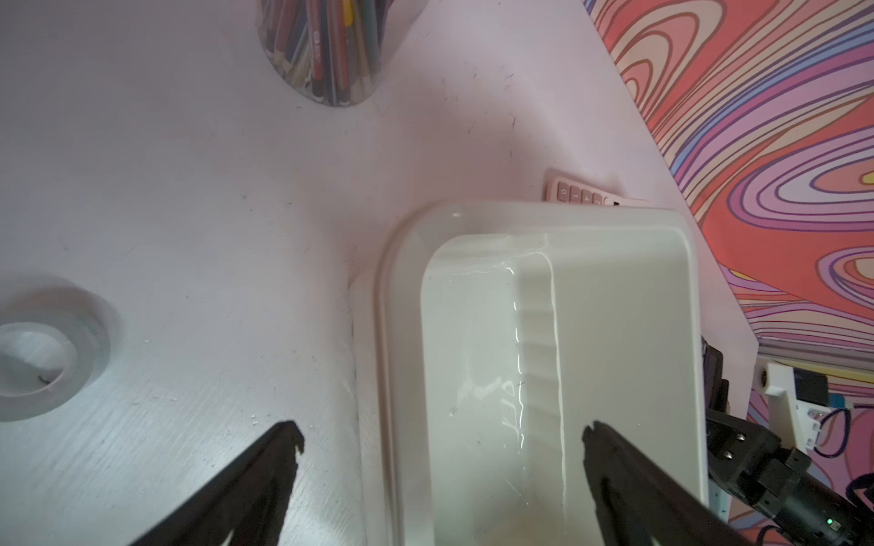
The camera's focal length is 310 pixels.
In the left-right direction, how far is the pencil jar located at [329, 42] from the fingers?
Left 2.5 inches.
End effector frame, image vertical: up or down toward the pencil jar located at [329, 42]?
Up.
